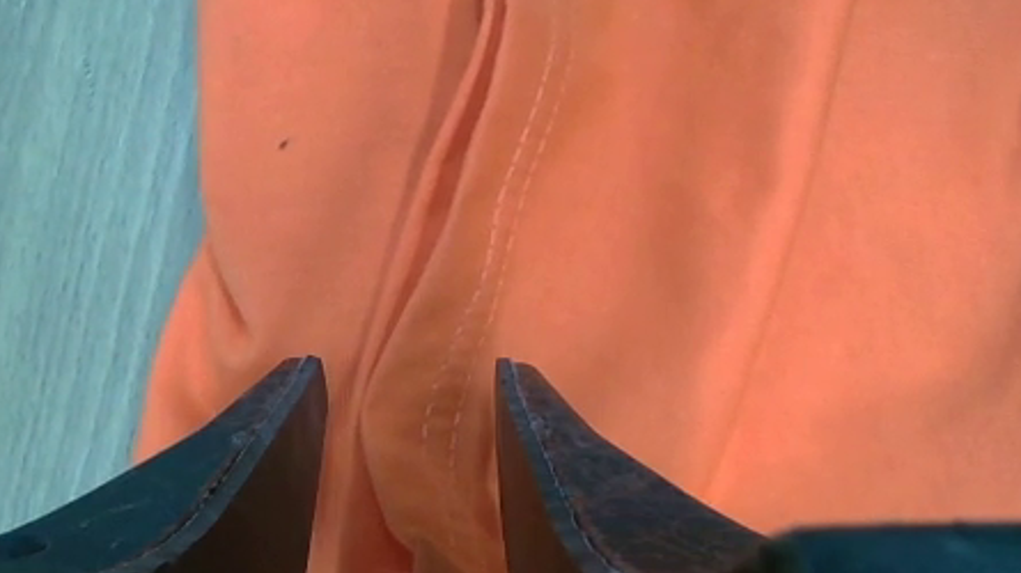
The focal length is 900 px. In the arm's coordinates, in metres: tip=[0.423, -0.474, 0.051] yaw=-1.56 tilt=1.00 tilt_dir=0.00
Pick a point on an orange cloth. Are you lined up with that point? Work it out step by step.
Orange cloth: pixel (703, 69)
Spot straight below the gripper: (407, 376)
Error right in the image ≈ 0.054 m
Error up in the image ≈ 0.055 m
Image right, in the arm's axes = (cos(yaw), sin(yaw)) = (cos(-1.56), sin(-1.56)) = (0.011, -1.000)
Image up, in the arm's axes = (-sin(yaw), cos(yaw)) = (1.000, 0.011)
Move = error right · image right + error up · image up = 0.054 · (0.011, -1.000) + 0.055 · (1.000, 0.011) = (0.056, -0.053) m
Target = tip + move = (0.423, -0.474) + (0.056, -0.053) = (0.479, -0.527) m
Length of the move = √(0.056² + (-0.053)²) = 0.077 m
Lined up (within 0.02 m)? 0.077 ≥ 0.02, so no
